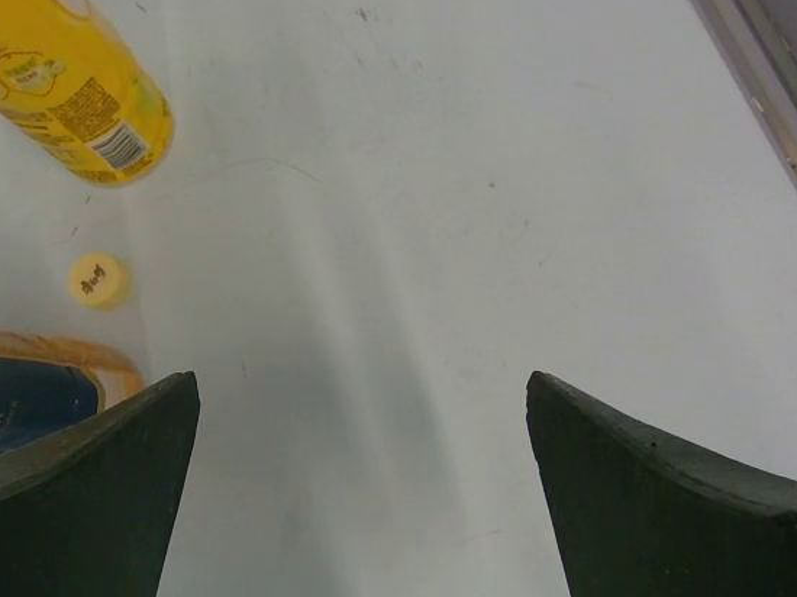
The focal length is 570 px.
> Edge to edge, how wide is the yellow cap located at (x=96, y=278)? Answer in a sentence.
For the yellow cap located at (x=96, y=278), the width is 0.033m.
